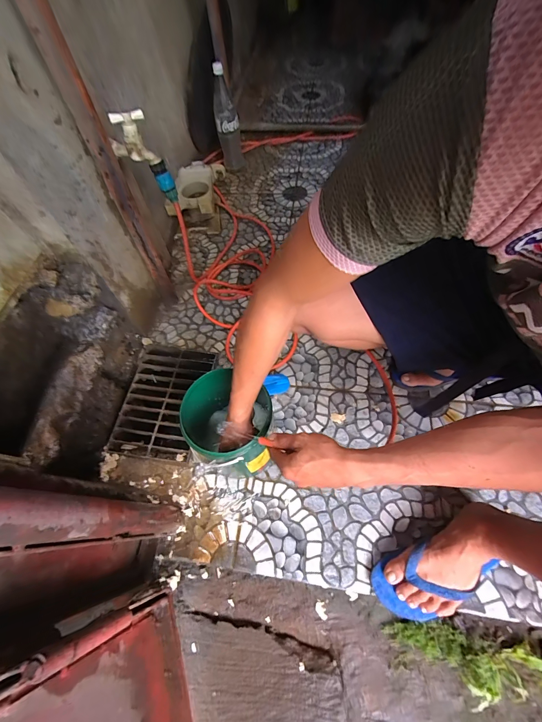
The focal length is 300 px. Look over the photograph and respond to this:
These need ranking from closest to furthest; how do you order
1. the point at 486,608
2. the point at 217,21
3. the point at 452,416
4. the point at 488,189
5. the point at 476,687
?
the point at 488,189, the point at 476,687, the point at 486,608, the point at 452,416, the point at 217,21

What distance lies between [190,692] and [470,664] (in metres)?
0.470

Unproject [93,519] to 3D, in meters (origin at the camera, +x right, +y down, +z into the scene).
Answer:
(-0.211, 0.188, 0.355)

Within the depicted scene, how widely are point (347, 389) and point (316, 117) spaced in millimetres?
1399

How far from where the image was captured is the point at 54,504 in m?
0.303

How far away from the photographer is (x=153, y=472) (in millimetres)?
680

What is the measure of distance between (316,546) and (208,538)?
0.215 metres

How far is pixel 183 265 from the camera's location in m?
1.003

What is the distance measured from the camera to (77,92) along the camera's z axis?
19.00 inches

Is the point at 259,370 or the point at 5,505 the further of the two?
the point at 259,370

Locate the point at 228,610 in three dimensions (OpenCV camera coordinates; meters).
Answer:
(-0.080, 0.472, 0.564)

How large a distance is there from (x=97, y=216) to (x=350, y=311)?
22.75 inches

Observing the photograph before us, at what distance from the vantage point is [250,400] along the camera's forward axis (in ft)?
1.711

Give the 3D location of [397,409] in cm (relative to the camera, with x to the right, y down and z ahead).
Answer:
(29.5, 11.4, 69.6)

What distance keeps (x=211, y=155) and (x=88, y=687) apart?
1574 millimetres

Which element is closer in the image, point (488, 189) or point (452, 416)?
point (488, 189)

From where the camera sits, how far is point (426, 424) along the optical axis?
68.4 centimetres

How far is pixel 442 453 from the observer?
0.334 metres

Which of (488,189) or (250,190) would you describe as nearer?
(488,189)

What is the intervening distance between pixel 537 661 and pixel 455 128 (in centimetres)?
76.5

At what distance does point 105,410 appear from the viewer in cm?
74.7

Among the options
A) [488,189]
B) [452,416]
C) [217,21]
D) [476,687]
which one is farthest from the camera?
[217,21]

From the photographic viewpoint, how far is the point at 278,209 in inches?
43.48
